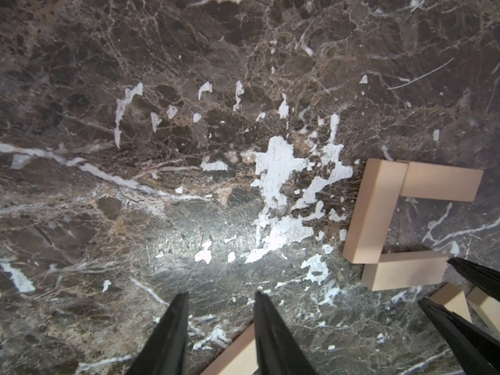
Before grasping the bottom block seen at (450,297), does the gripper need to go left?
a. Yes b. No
b
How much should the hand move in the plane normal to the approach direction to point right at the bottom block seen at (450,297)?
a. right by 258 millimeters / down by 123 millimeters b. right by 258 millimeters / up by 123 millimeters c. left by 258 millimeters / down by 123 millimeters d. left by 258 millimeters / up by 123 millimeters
a
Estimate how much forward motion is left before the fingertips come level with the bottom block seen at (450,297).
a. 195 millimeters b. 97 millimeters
b
